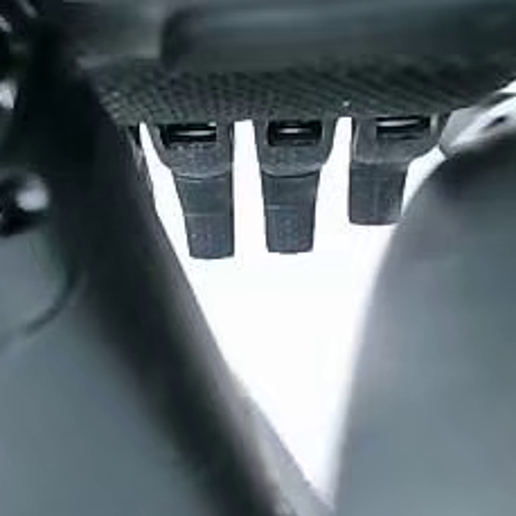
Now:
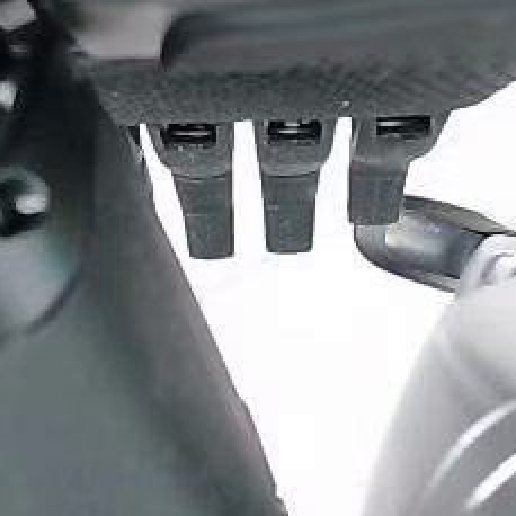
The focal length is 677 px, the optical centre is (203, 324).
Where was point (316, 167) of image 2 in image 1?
on the gripper
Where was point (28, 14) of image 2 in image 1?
on the gripper
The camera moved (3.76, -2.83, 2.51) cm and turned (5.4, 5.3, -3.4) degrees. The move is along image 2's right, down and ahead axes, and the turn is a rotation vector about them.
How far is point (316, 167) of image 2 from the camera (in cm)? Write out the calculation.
Match in image 1: it moves with the camera, so can't triangulate
Estimated depth ≈ 14.7 cm
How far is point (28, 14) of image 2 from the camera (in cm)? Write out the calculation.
Match in image 1: it moves with the camera, so can't triangulate
Estimated depth ≈ 6.1 cm
